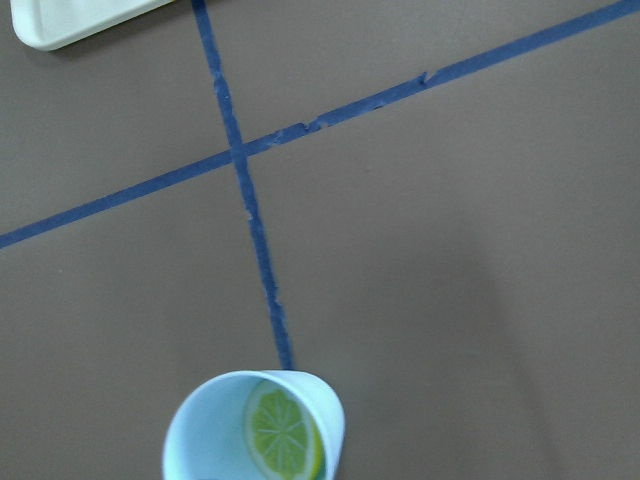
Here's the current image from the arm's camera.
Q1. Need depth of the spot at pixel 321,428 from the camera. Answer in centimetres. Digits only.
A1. 19.7

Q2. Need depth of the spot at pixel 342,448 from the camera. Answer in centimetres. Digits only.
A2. 27.2

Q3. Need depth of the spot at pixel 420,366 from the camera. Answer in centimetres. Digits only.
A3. 26.9

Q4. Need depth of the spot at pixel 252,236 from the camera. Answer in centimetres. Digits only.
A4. 30.4

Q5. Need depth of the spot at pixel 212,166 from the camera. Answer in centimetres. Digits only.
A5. 31.7

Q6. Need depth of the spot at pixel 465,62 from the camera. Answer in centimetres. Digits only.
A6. 28.7

